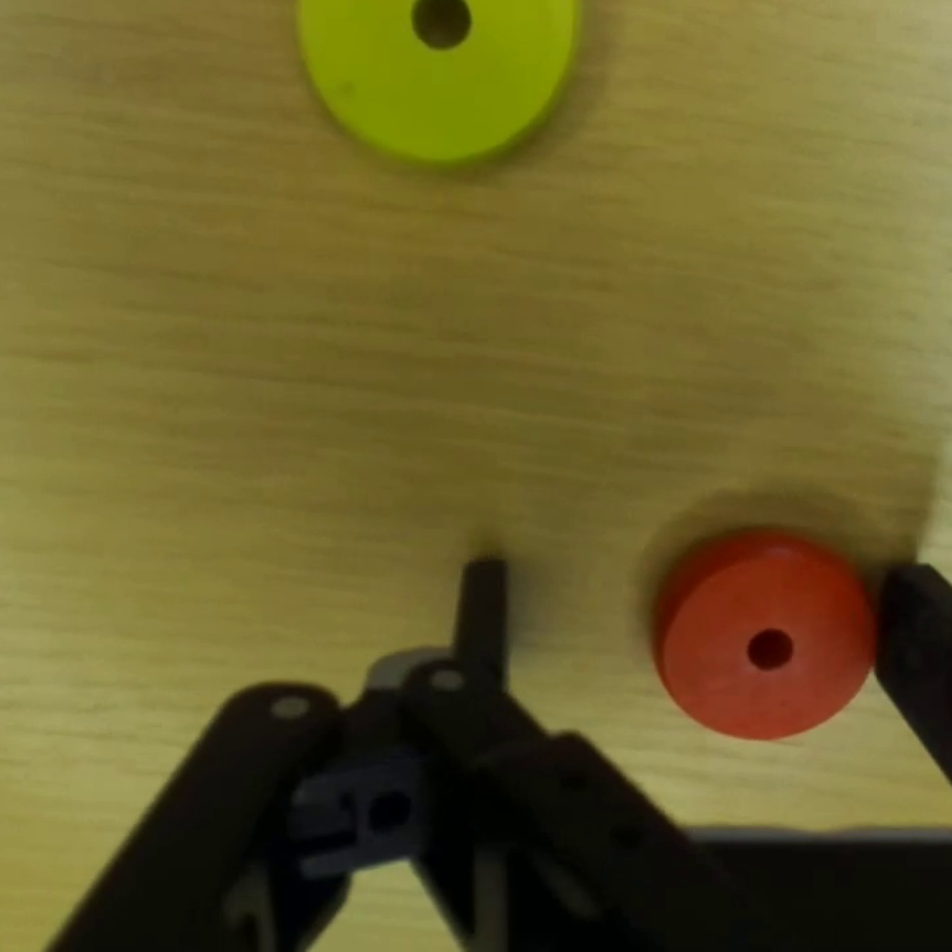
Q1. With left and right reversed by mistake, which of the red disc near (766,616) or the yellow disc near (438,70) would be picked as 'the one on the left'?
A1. The red disc.

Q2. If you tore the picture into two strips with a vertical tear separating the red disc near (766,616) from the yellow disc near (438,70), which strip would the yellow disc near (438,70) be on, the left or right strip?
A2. Left.

